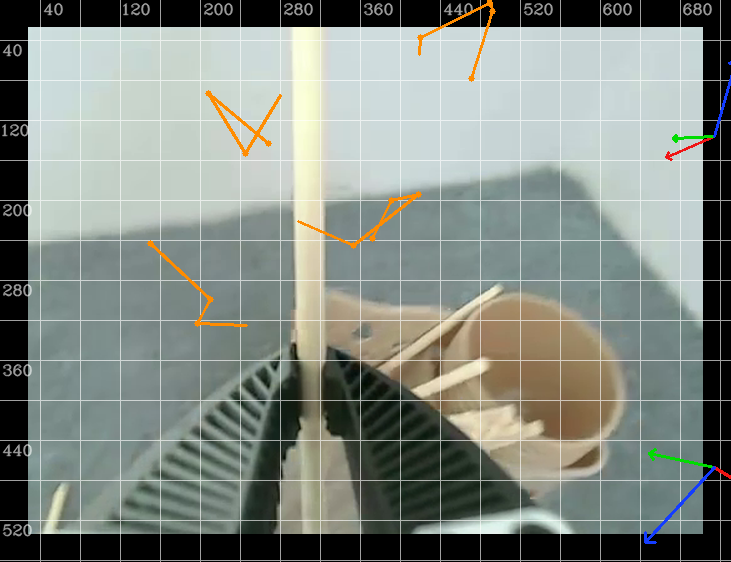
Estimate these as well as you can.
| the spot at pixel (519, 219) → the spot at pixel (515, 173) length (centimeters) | 8.2 |
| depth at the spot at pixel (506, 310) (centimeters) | 27.8 |
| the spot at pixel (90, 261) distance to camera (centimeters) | 42.0 |
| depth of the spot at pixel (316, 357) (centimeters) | 12.5 |
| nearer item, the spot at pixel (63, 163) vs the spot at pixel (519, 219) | spot at pixel (63, 163) |
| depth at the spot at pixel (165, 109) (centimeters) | 38.2 |
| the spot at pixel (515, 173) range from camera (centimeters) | 68.3 |
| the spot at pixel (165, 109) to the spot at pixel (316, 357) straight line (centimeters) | 31.7 |
